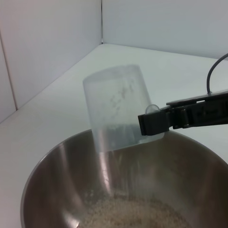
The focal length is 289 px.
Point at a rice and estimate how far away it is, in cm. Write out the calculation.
Location: (133, 213)
Endpoints: (87, 212), (178, 212)
Apparent size = 178 - 87 = 91 px
Real size ≈ 11.2 cm
Depth = focal length * real size / apparent size = 289 * 11.2 / 91 = 35.6 cm
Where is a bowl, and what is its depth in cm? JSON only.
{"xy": [52, 180], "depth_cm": 32.7}
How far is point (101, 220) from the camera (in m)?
0.357
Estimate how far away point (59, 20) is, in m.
0.624
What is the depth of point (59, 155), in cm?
33.8
